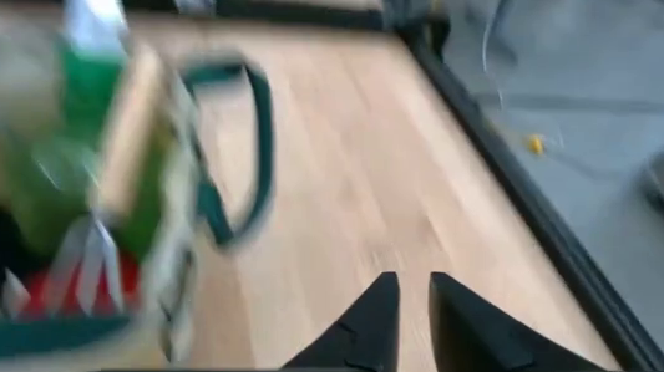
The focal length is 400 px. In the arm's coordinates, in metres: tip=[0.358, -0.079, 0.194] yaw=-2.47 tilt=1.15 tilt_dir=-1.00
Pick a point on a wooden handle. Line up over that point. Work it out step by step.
Wooden handle: pixel (141, 87)
Going straight down, the gripper lands: below the picture
Error right in the picture ≈ -0.128 m
Error up in the picture ≈ 0.135 m
Picture right, in the arm's axes = (cos(yaw), sin(yaw)) = (cos(-2.47), sin(-2.47)) = (-0.783, -0.622)
Picture up, in the arm's axes = (-sin(yaw), cos(yaw)) = (0.622, -0.783)
Move = error right * picture right + error up * picture up = -0.128 * (-0.783, -0.622) + 0.135 * (0.622, -0.783) = (0.184, -0.026) m
Target = tip + move = (0.358, -0.079) + (0.184, -0.026) = (0.542, -0.105) m
Length of the move = sqrt(0.184^2 + (-0.026)^2) = 0.186 m
Lined up before the move (within 0.02 m)? 0.186 >= 0.02, so no
